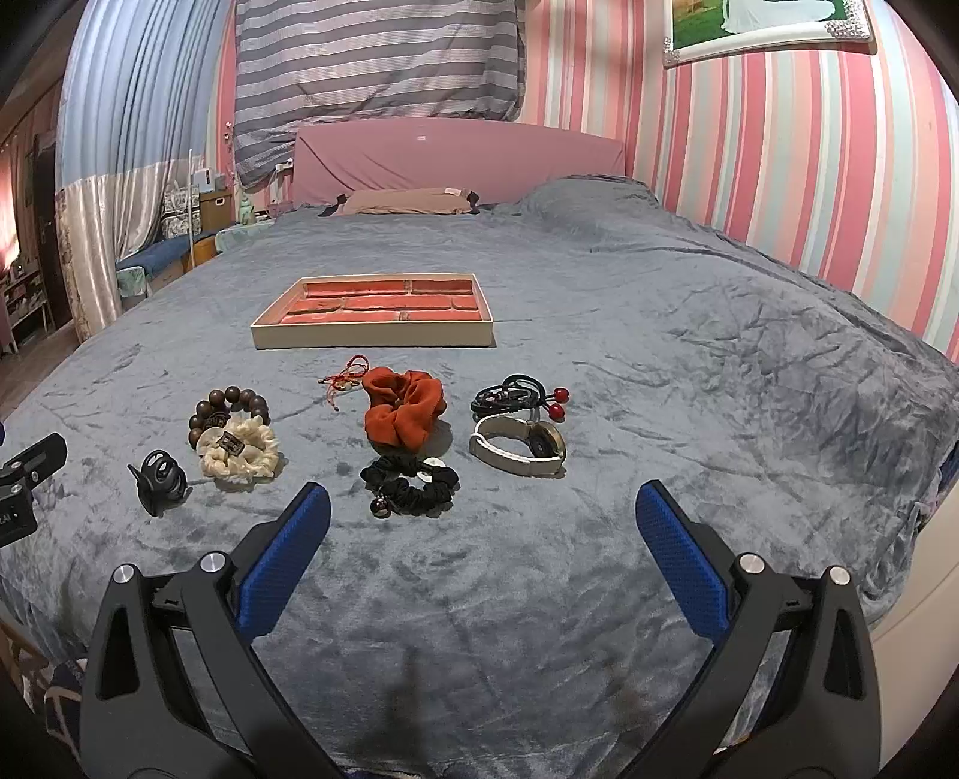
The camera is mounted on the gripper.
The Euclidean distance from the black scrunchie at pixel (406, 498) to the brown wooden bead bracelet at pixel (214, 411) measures 24.4 centimetres.
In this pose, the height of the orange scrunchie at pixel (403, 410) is 5.4 centimetres.
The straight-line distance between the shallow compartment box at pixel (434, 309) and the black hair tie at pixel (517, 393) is 26.1 centimetres.
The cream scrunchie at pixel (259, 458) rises 3.3 centimetres from the bed.
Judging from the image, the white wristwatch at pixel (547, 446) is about 8.2 centimetres long.
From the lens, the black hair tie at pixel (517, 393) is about 39.2 centimetres away.
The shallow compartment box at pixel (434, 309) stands 3.5 centimetres high.
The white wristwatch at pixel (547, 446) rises 2.5 centimetres from the bed.
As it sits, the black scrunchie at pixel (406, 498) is 2.0 centimetres tall.
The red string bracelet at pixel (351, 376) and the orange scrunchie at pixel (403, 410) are 12.9 centimetres apart.
